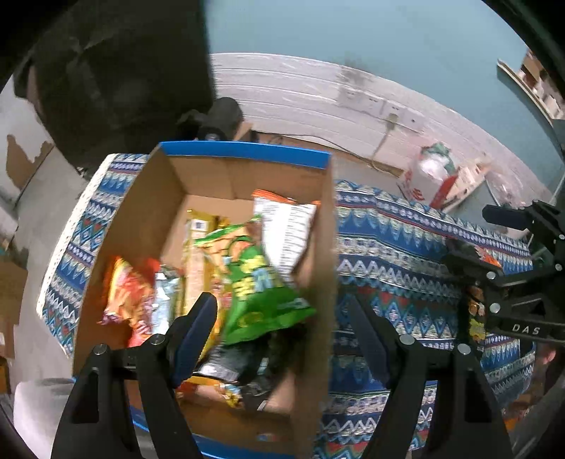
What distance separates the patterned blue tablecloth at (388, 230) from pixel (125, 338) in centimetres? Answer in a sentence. The patterned blue tablecloth at (388, 230) and pixel (125, 338) sit about 39.7 cm from each other.
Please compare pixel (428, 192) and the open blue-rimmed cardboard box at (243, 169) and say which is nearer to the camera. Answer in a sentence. In the comparison between pixel (428, 192) and the open blue-rimmed cardboard box at (243, 169), the closer to the camera is the open blue-rimmed cardboard box at (243, 169).
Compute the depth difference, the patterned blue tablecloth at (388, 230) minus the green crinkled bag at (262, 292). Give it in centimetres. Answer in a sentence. Along the optical axis, the patterned blue tablecloth at (388, 230) is offset behind the green crinkled bag at (262, 292) by 12.6 cm.
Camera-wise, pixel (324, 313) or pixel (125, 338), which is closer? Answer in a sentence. Comparing pixel (324, 313) with pixel (125, 338), the nearer to the camera is pixel (324, 313).
